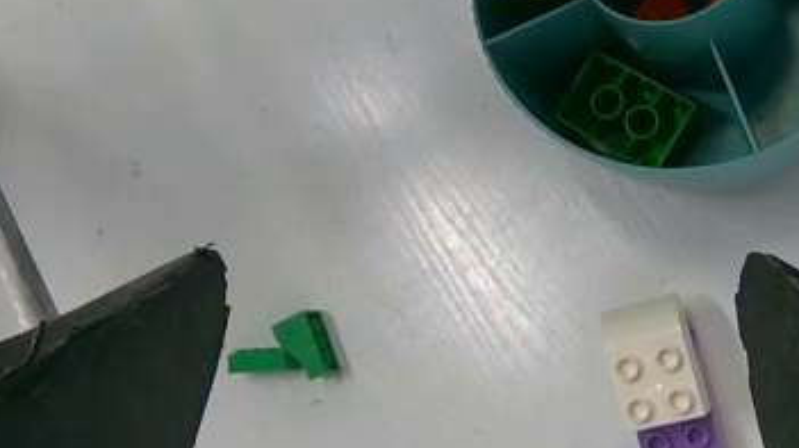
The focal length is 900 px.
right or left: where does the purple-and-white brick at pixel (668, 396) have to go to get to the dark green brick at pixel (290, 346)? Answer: Left
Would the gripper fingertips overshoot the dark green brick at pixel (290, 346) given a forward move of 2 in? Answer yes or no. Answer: No
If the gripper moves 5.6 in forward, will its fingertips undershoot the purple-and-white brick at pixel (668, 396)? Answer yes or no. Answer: No
